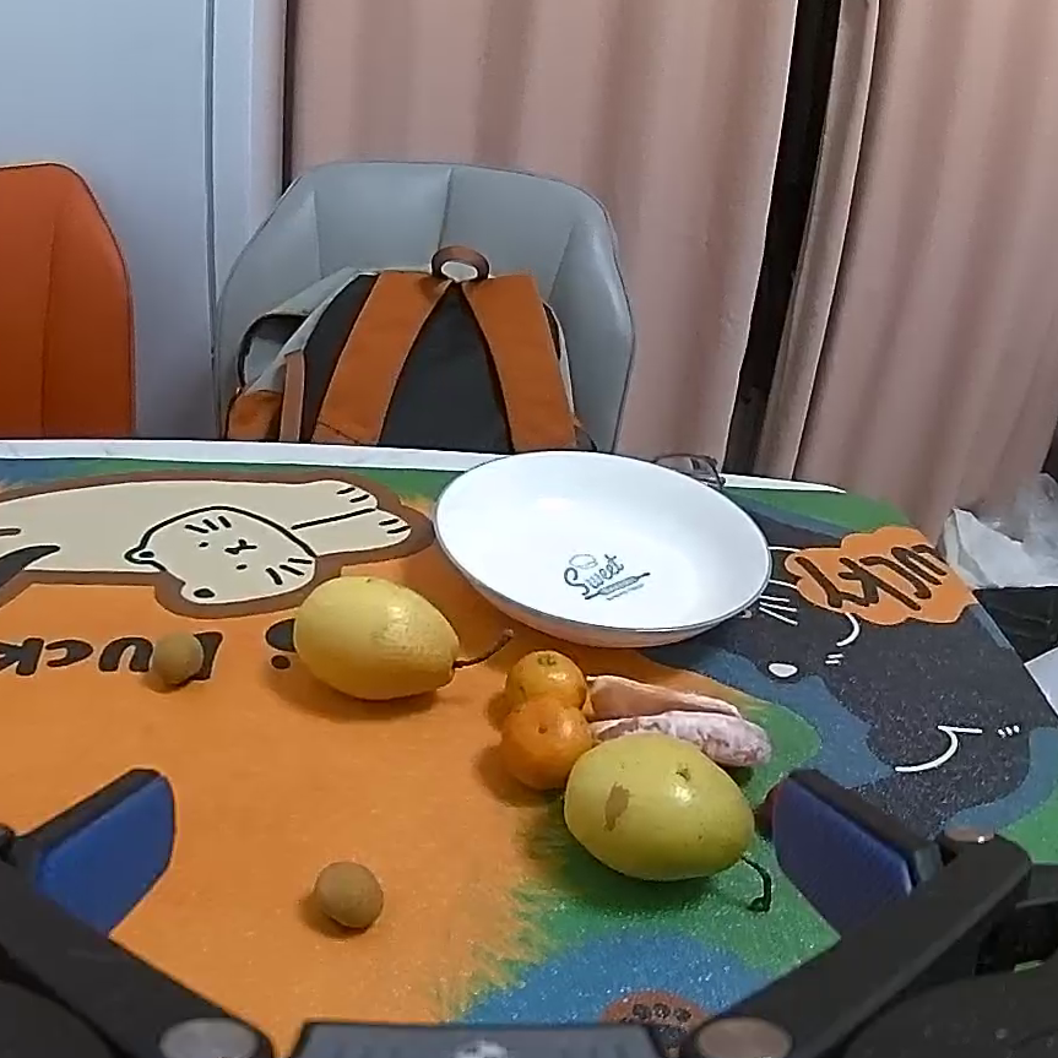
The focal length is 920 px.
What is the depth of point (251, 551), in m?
0.578
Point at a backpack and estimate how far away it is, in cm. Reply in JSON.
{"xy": [414, 359], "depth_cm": 92.6}
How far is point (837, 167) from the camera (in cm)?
156.7
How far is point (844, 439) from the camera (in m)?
1.907
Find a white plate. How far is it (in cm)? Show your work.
Position in the image: (592, 547)
Edges: (434, 521), (766, 579)
Apparent size = √((766 − 434)² + (579 − 521)²) = 337 px
Physical size ≈ 20.4 cm
Depth = focal length × physical size ÷ apparent size = 920 × 20.4 ÷ 337 = 55.7 cm
